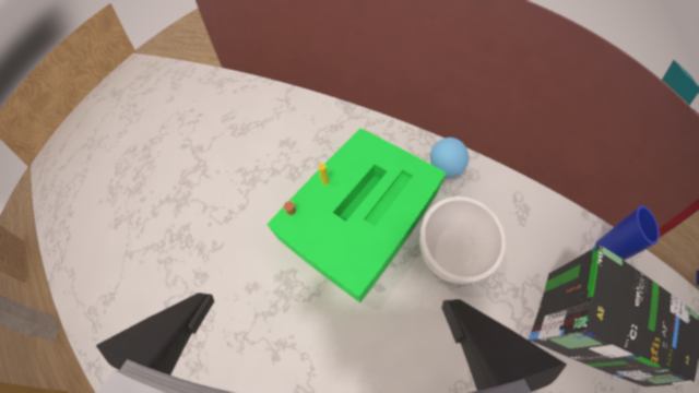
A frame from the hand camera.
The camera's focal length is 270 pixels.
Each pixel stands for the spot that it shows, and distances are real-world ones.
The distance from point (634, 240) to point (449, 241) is 8.9 in.
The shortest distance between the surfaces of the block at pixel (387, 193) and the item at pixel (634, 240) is 9.2 in.
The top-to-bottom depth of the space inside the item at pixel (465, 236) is 1.5 in.
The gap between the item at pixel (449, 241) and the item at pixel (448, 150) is 1.8 in.
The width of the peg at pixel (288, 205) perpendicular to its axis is 0.4 in.
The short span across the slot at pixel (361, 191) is 0.6 in.
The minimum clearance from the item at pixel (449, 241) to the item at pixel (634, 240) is 6.6 in.
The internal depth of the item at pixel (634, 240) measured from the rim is 3.2 in.
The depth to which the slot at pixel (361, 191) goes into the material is 0.8 in.
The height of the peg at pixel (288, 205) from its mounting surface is 0.4 in.
